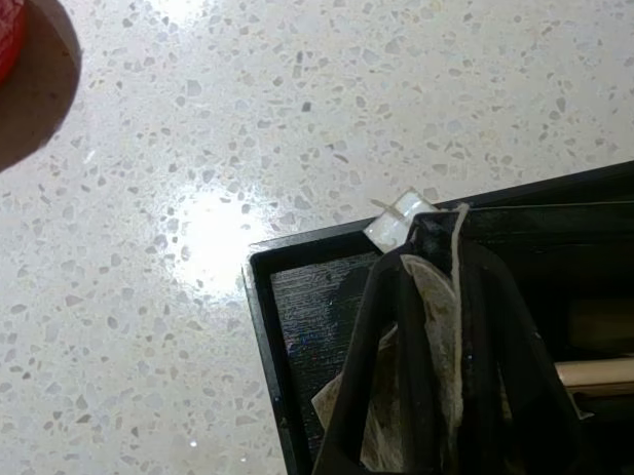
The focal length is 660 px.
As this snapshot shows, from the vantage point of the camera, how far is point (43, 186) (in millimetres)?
218

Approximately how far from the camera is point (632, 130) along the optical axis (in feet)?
0.695

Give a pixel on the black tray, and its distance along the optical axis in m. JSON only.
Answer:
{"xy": [269, 327], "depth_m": 0.199}

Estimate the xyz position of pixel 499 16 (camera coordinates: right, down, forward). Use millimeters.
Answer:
(61, -73, 218)

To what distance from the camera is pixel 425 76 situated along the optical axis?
21.6cm

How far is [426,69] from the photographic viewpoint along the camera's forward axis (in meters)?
0.216

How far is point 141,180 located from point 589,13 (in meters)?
0.156

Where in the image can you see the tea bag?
(434, 327)

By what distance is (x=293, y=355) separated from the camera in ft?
0.656

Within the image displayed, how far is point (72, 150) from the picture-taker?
0.721 feet

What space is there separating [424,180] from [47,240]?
0.391 feet

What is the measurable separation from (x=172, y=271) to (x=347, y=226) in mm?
56

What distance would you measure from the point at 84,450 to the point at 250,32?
0.462 feet

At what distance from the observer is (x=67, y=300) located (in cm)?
20.9

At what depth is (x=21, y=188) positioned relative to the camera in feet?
0.716

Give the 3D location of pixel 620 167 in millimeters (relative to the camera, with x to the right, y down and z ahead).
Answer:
(100, -23, 210)
